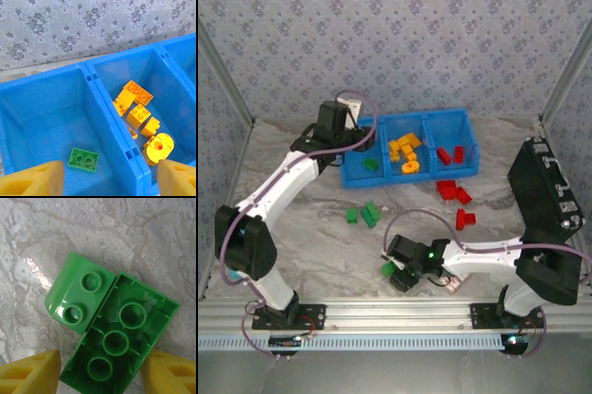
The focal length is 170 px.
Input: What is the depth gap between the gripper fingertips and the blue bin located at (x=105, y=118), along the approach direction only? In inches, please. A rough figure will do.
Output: 6
